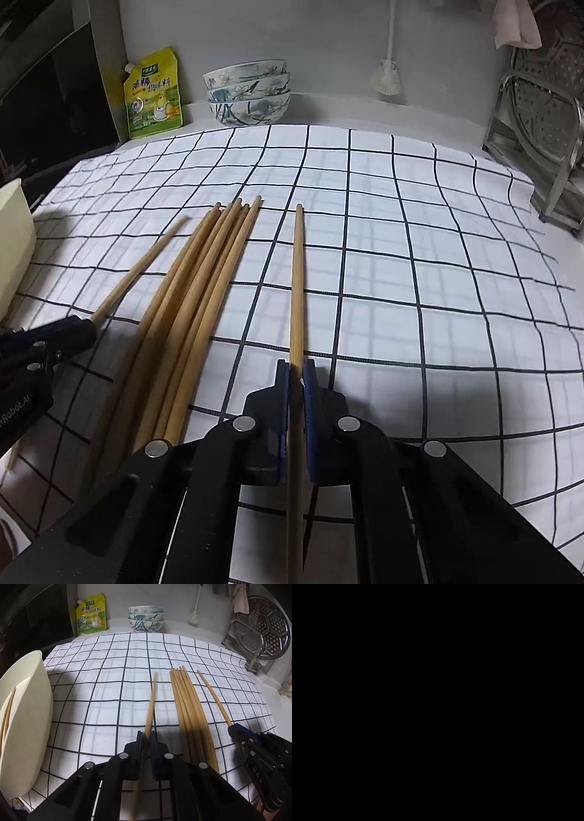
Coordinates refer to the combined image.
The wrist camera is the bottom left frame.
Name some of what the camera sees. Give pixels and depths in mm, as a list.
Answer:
- checked cloth [109, 685]: 172 mm

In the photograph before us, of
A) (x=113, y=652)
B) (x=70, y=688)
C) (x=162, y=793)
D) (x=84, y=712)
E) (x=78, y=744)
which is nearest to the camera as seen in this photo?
(x=162, y=793)

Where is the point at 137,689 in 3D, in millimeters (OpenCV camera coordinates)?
(-13, -26, 171)

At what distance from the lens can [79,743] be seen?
11.5 cm

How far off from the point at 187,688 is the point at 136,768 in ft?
0.491

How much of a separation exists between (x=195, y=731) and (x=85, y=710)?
6.04 inches

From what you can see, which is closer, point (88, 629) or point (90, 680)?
point (90, 680)

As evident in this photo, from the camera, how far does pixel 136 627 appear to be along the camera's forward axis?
0.276 metres

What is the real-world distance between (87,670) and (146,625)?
0.697ft

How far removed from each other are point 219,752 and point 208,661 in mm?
235

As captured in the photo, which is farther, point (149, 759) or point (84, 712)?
point (84, 712)

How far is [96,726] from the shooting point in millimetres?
132

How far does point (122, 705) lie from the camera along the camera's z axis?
0.152m

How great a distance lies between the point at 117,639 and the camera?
0.847 ft

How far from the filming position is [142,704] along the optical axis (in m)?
0.155

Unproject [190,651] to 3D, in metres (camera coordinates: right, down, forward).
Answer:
(0.122, -0.151, 0.264)

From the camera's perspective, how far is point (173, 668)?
0.676 ft

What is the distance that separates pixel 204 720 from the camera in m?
0.143
